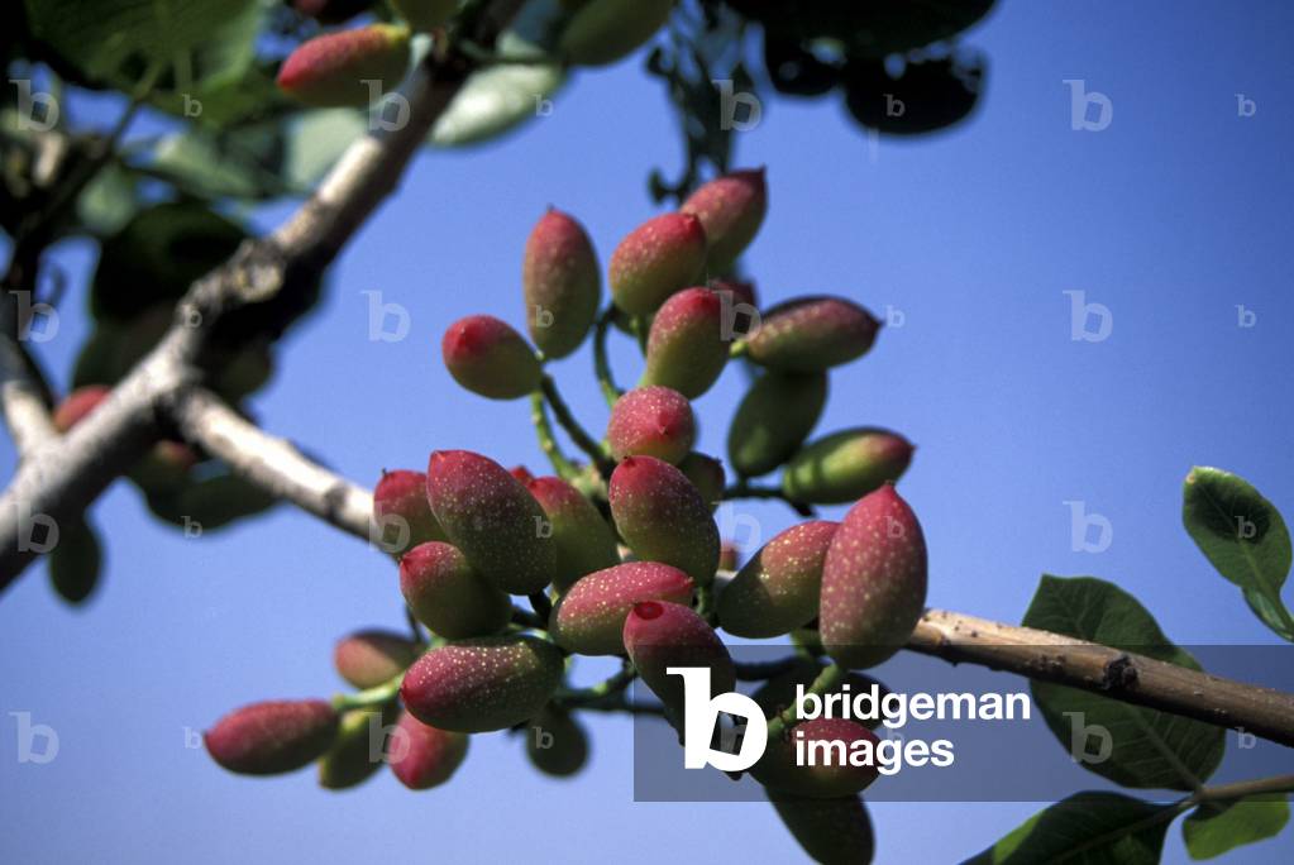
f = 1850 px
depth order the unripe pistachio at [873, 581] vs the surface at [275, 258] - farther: the surface at [275, 258]
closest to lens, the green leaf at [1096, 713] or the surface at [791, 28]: the green leaf at [1096, 713]
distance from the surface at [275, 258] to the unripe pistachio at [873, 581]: 14.9 cm
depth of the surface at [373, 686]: 29.2 cm
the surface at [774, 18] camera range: 35.8 cm
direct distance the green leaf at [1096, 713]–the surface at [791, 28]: 15.8 cm
